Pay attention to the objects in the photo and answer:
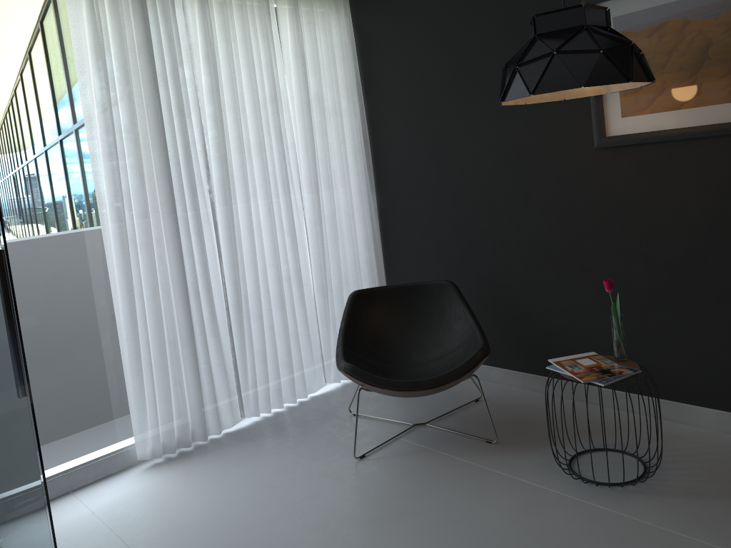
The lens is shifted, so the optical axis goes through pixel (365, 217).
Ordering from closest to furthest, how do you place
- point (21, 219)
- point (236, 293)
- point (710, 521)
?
point (710, 521) → point (21, 219) → point (236, 293)

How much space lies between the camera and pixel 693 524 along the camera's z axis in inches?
87.4

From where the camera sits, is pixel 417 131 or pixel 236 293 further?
pixel 417 131

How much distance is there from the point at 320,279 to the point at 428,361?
947 mm

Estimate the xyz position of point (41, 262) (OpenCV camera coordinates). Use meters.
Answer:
(-1.54, 0.22, 3.01)

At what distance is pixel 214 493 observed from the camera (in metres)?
2.85

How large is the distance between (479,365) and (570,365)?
0.46 meters

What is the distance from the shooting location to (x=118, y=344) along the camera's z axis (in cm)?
324

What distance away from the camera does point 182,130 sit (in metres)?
3.35

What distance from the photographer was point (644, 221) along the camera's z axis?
297cm

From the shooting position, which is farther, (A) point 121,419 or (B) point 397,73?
(B) point 397,73

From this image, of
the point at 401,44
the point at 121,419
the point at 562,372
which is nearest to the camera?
the point at 562,372

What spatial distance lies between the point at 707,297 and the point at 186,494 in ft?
8.23

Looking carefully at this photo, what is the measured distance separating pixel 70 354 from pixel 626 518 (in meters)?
2.56

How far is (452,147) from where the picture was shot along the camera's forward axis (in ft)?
12.3

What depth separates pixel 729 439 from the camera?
278cm

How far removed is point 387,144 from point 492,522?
8.01 ft

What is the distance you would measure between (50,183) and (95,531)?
5.20ft

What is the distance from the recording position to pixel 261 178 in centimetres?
370

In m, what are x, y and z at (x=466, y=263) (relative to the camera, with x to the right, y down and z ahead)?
(0.61, 0.28, 3.81)

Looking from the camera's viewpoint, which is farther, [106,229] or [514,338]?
[514,338]

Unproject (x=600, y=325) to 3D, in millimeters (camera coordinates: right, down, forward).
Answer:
(1198, 548, 3221)

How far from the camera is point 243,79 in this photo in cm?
366
